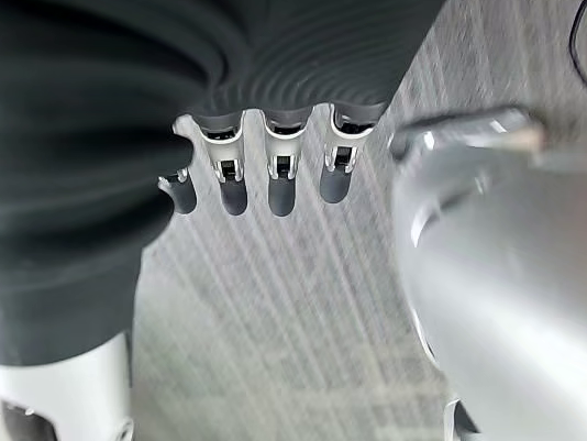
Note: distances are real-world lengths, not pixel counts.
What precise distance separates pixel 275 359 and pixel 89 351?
0.910m

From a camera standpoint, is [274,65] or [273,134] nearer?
[274,65]

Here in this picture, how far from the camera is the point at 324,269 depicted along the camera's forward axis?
75.0 cm

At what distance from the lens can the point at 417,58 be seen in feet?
1.815

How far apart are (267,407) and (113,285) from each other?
1.085 metres

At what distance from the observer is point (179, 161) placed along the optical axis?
75mm

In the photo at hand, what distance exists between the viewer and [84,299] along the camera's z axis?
5.9cm

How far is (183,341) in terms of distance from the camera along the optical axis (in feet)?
3.269

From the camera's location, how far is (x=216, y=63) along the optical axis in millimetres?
71

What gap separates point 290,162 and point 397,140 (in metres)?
0.469

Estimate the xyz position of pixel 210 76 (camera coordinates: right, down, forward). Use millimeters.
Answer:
(-18, -30, 74)

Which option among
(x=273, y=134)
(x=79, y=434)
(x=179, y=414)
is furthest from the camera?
(x=179, y=414)

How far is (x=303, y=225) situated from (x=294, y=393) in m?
0.515

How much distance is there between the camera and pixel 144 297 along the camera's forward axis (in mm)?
968

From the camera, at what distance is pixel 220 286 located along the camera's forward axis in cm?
86.1

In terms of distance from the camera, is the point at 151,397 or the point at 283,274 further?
the point at 151,397

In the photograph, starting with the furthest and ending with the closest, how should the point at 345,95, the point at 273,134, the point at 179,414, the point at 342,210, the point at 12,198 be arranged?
the point at 179,414
the point at 342,210
the point at 273,134
the point at 345,95
the point at 12,198

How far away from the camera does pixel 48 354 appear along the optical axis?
59 mm

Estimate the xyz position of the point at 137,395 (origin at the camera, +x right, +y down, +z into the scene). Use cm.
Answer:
(-57.5, 64.7, 120.2)

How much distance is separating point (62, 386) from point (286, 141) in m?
0.125

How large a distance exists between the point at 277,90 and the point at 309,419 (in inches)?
41.77

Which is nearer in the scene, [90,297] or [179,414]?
[90,297]

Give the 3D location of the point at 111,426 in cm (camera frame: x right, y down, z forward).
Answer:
(-4.2, 4.8, 7.4)
